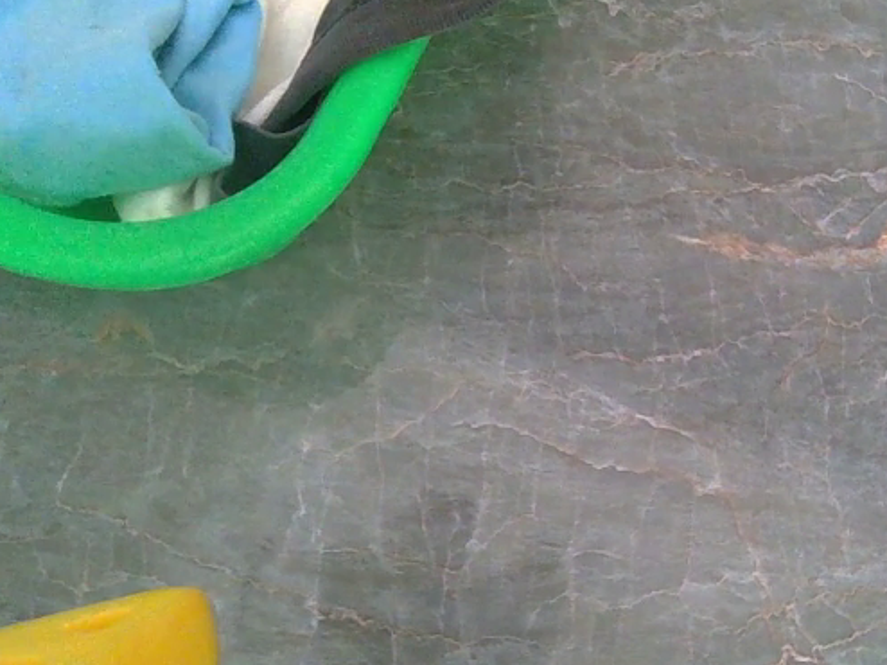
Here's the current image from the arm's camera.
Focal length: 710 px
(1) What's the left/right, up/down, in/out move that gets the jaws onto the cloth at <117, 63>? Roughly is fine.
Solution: 0.11 m left, 0.06 m up, 0.12 m forward
